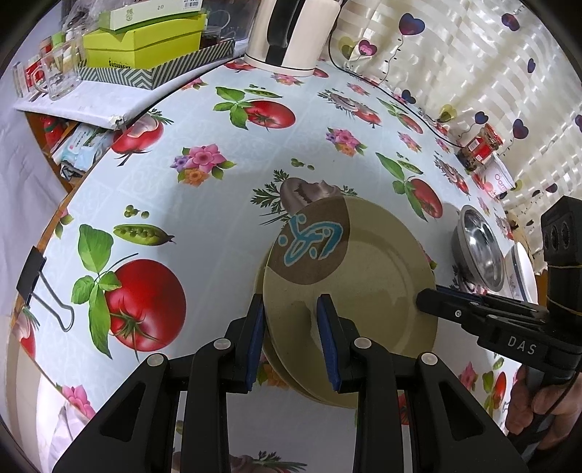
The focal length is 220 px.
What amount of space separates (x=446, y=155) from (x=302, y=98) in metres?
0.36

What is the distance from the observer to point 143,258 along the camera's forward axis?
0.14 metres

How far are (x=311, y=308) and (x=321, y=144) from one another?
19.6 cm

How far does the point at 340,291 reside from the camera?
0.14 meters

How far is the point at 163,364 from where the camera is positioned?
6.2 centimetres

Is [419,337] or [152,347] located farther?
[419,337]

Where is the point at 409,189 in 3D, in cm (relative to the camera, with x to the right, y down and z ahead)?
(16.2, -7.5, 26.5)

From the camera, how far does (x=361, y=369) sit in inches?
2.65

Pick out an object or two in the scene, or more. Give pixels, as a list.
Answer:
- binder clip (32, 280)
- jar (479, 145)
- blue band (524, 276)
- white kettle (291, 32)

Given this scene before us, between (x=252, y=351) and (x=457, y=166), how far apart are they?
557 millimetres

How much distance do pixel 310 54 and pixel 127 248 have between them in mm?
410

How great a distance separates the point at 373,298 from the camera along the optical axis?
5.90 inches

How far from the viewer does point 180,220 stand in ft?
0.53

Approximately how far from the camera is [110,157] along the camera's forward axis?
16.1 centimetres

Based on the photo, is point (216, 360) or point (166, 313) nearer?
point (216, 360)

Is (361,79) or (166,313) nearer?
(166,313)

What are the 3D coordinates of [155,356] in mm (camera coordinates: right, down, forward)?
(-50, 42, 65)

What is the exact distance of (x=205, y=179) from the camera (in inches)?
7.20
